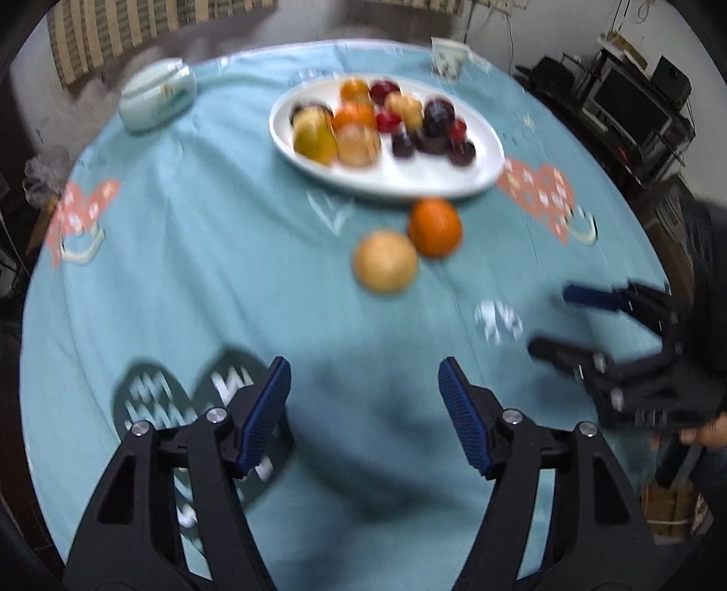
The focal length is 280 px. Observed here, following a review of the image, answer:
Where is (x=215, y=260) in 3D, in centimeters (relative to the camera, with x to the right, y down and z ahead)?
(-11.4, -2.2, 19.4)

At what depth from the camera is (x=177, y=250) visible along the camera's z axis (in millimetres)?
193

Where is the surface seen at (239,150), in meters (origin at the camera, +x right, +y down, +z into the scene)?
(-0.131, -0.146, 0.249)

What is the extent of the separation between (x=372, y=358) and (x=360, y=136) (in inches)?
7.20

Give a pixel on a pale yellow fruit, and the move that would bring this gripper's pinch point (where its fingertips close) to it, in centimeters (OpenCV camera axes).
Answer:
(385, 267), offset (1.4, -4.9, 4.9)

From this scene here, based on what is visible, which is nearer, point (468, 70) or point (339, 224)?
point (339, 224)

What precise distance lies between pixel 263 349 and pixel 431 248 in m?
0.136

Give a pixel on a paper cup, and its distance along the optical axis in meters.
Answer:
[448, 57], 0.344 meters

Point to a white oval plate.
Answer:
(423, 182)

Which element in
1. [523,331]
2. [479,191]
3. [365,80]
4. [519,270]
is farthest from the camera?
[365,80]

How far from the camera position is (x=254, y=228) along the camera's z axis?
21.1 centimetres

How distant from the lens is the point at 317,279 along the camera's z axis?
197 mm

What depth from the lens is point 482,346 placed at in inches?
7.45

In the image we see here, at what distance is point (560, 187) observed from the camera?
289 mm

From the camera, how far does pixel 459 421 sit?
0.089 meters

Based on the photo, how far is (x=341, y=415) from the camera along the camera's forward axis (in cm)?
15.9

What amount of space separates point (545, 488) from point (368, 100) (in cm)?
42.2

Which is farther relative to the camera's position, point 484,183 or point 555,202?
point 555,202

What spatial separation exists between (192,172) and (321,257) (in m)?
0.180

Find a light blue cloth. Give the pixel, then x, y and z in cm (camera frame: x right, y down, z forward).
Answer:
[227, 255], at (-10.5, -2.6, 19.7)

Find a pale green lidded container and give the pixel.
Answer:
(157,98)

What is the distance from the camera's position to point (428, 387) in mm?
172
